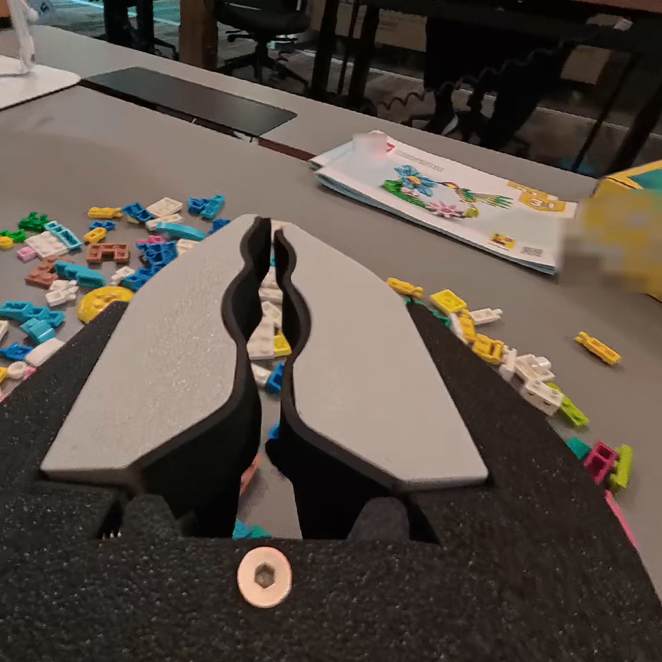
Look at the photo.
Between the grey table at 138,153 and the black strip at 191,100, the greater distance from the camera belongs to the black strip.
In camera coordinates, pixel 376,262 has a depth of 31 centimeters.
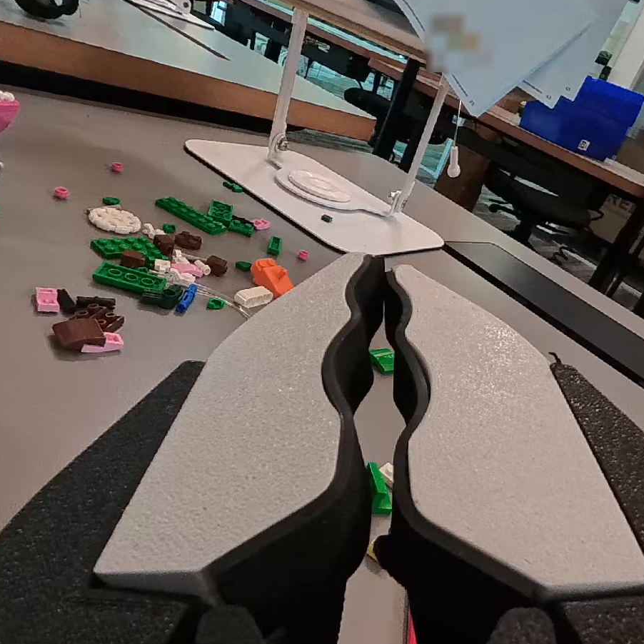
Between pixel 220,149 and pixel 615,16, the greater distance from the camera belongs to pixel 220,149.
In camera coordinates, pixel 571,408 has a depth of 8 centimeters.
